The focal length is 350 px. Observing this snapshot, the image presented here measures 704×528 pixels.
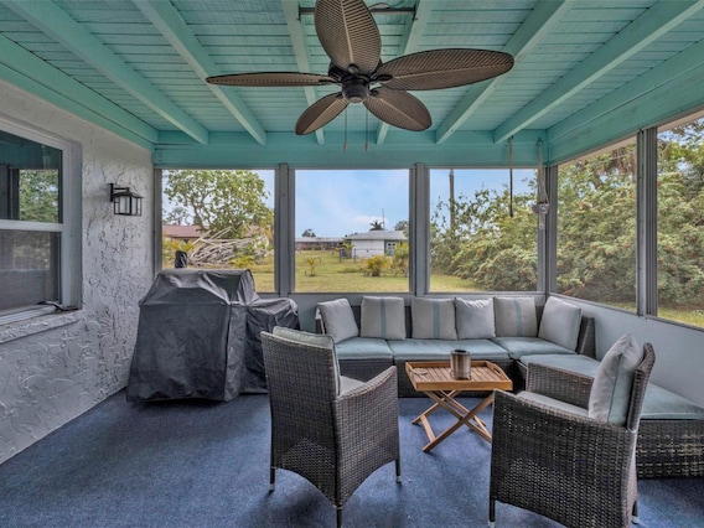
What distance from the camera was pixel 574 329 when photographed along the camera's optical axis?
3.48 metres

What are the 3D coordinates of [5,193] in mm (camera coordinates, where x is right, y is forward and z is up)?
(-2429, 2417, 491)

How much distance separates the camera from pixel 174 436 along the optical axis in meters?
2.65

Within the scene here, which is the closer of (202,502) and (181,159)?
(202,502)

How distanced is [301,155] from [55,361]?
307 centimetres

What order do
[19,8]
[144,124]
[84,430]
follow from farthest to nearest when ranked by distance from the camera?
[144,124]
[84,430]
[19,8]

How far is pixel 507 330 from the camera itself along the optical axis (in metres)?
3.86

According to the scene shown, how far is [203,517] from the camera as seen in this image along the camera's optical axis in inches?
72.2

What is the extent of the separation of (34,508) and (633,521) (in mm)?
3202

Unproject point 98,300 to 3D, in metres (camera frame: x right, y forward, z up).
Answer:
(-2.34, 3.19, -0.34)

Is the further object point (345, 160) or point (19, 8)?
point (345, 160)

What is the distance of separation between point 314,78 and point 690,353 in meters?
3.05

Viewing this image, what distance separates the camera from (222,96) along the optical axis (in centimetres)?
284

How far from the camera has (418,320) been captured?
3.86 meters

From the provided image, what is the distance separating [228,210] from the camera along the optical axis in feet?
13.9

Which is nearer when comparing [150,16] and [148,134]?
[150,16]

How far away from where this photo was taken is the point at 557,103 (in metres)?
2.98

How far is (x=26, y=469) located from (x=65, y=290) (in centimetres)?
135

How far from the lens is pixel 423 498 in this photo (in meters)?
1.99

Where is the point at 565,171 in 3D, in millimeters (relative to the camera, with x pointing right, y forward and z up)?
(2494, 4128, 1080)

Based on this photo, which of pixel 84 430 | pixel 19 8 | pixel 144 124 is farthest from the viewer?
pixel 144 124

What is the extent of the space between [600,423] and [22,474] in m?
3.30

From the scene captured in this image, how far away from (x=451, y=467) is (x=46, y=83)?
3.94 m
